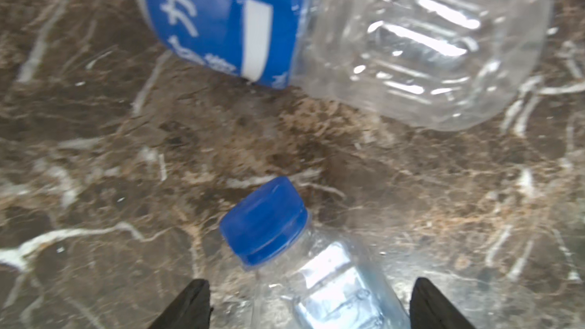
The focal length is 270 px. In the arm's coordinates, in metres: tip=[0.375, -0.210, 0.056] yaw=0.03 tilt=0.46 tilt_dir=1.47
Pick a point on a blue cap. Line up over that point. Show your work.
Blue cap: at (265, 221)
Going straight down, the gripper lands at: (300, 246)
Offset right in the image ≈ -0.013 m
Offset up in the image ≈ 0.025 m
Image right, in the arm's axes = (cos(yaw), sin(yaw)) = (cos(0.03), sin(0.03)) = (1.000, 0.030)
Image up, in the arm's axes = (-sin(yaw), cos(yaw)) = (-0.030, 1.000)
Move = offset right * image right + offset up * image up = -0.013 * (1.000, 0.030) + 0.025 * (-0.030, 1.000) = (-0.014, 0.025) m
Target = tip + move = (0.375, -0.210) + (-0.014, 0.025) = (0.361, -0.185) m
Distance to move = sqrt((-0.014)^2 + 0.025^2) = 0.029 m
Lined up before moving (within 0.02 m)? 0.029 >= 0.02, so no
